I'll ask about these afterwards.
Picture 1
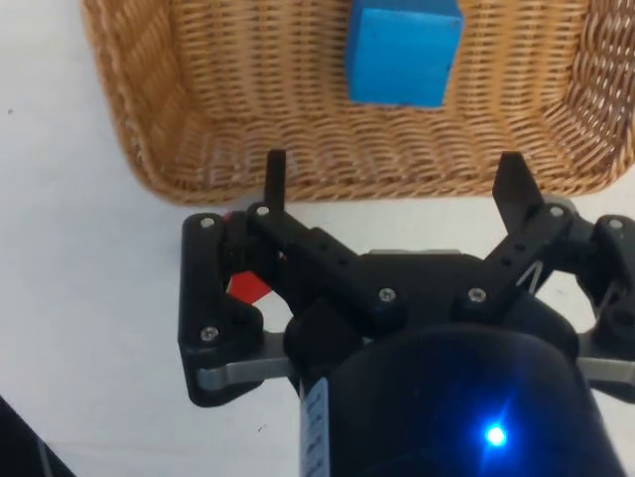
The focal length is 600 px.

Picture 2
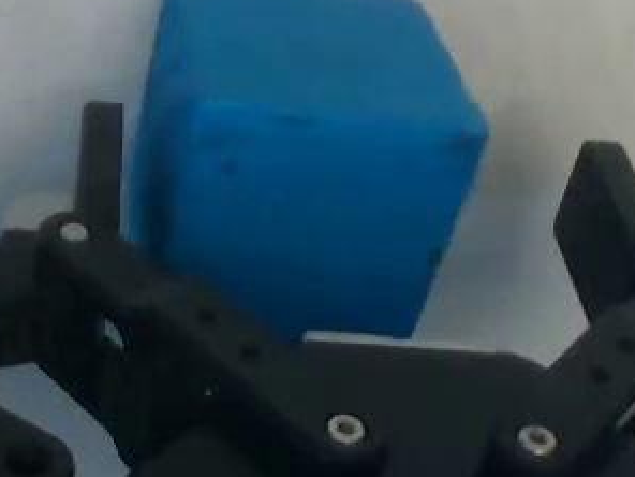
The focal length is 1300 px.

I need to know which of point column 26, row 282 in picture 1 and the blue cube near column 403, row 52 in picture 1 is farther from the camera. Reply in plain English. Between the blue cube near column 403, row 52 in picture 1 and point column 26, row 282 in picture 1, the one that lies farther from the camera is point column 26, row 282 in picture 1.
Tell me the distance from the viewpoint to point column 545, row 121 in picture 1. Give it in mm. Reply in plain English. Relative to the camera, point column 545, row 121 in picture 1 sits at a depth of 387 millimetres.
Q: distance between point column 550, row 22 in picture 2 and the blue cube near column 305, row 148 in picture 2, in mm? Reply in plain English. Going straight from point column 550, row 22 in picture 2 to the blue cube near column 305, row 148 in picture 2 covers 79 millimetres.
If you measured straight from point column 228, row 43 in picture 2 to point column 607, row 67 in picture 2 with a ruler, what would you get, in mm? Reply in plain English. The distance from point column 228, row 43 in picture 2 to point column 607, row 67 in picture 2 is 92 millimetres.
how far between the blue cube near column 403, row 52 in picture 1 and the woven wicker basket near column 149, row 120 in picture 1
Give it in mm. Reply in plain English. The blue cube near column 403, row 52 in picture 1 and the woven wicker basket near column 149, row 120 in picture 1 are 144 millimetres apart.
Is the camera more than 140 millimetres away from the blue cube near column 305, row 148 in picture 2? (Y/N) Y
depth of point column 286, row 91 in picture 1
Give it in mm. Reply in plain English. In camera coordinates, point column 286, row 91 in picture 1 has a depth of 370 millimetres.
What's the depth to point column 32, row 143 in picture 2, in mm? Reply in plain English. The z-distance from the camera to point column 32, row 143 in picture 2 is 257 millimetres.
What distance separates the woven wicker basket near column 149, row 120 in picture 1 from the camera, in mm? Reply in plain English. The woven wicker basket near column 149, row 120 in picture 1 has a depth from the camera of 339 millimetres.
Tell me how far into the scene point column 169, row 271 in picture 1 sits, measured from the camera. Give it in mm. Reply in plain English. The estimated depth of point column 169, row 271 in picture 1 from the camera is 493 millimetres.
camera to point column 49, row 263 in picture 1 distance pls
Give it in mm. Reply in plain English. The camera depth at point column 49, row 263 in picture 1 is 482 millimetres.
